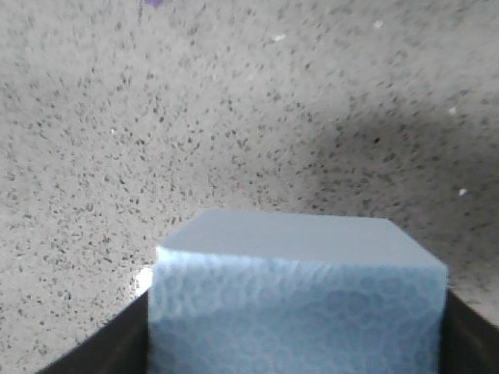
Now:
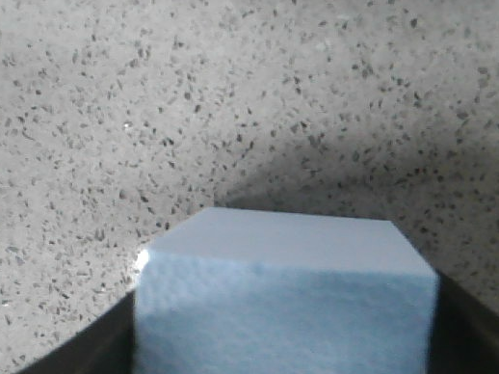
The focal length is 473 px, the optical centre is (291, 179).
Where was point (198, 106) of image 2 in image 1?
[162, 118]
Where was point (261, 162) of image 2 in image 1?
[204, 157]
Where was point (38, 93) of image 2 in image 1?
[52, 106]
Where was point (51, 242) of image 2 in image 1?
[55, 211]
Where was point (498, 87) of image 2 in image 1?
[361, 110]
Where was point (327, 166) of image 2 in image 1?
[248, 161]
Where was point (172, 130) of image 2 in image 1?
[143, 133]
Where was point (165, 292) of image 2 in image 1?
moved
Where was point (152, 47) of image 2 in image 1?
[132, 77]
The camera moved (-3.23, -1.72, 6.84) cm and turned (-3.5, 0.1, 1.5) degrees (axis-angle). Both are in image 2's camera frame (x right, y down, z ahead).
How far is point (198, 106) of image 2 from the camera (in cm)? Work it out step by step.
Same point in image 1: (162, 118)
Lens distortion: small
Corrected for the turn = (162, 118) rotated by (3.5, -0.1, -1.5) degrees = (158, 92)
Disparity in x = 158 - 198 = -40 px
Pixels from centre = 158 - 291 = -133 px
Depth = (focal length * move right - pixels from centre * move ahead) / disparity = (473 * (-3.23) - (-133) * 6.84) / (-40) = (-1527.79 - (-909.72)) / (-40) = -618.07 / (-40) = 15.5 cm
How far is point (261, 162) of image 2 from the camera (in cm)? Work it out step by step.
Same point in image 1: (204, 157)
Lens distortion: small
Corrected for the turn = (204, 157) rotated by (3.5, -0.1, -1.5) degrees = (202, 130)
Disparity in x = 202 - 261 = -59 px
Pixels from centre = 202 - 291 = -89 px
Depth = (focal length * move right - pixels from centre * move ahead) / disparity = (473 * (-3.23) - (-89) * 6.84) / (-59) = (-1527.79 - (-608.76)) / (-59) = -919.03 / (-59) = 15.6 cm
